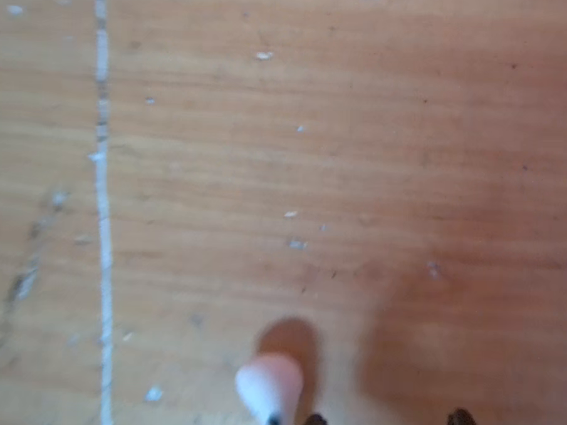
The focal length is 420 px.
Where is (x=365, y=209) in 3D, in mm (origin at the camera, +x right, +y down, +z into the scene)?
(22, -1, 110)

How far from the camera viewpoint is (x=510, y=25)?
96 millimetres

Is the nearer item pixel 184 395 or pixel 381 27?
pixel 381 27

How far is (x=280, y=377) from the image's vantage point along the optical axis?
0.118 meters

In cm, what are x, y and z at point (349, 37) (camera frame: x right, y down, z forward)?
(1.8, -4.4, 11.1)

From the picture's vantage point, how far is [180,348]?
0.129 m

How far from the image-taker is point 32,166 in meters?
0.144

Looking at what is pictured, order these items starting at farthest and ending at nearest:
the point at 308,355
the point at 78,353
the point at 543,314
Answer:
1. the point at 78,353
2. the point at 308,355
3. the point at 543,314

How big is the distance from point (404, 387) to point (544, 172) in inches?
2.51

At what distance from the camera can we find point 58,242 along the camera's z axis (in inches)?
5.57

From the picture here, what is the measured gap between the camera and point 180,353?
0.129 m

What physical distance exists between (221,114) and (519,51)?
8.2 cm

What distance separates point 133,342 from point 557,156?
12.5 centimetres

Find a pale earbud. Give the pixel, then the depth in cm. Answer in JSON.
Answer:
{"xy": [270, 386], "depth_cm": 11.7}

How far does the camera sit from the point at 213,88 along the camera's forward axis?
0.408ft

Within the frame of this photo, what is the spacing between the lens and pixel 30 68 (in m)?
0.144
